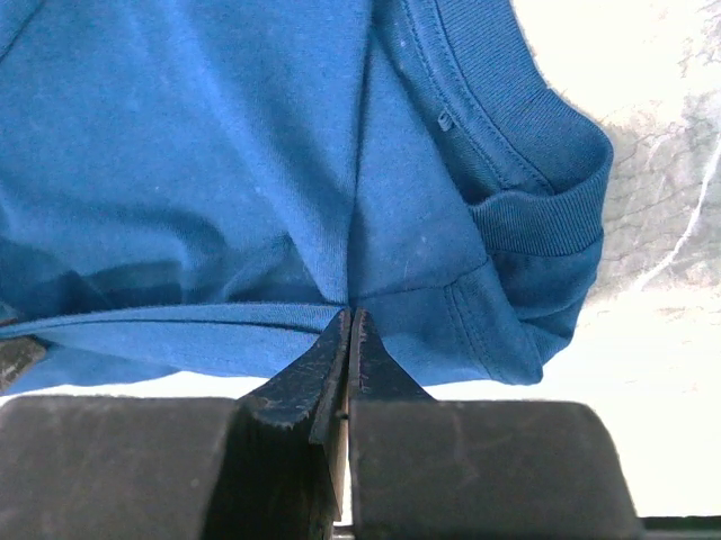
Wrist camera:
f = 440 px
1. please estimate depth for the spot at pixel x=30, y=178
165 millimetres
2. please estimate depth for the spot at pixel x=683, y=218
133 millimetres
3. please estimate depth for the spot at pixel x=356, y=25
121 millimetres
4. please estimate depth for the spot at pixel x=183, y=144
154 millimetres
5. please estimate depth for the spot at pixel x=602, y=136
123 millimetres
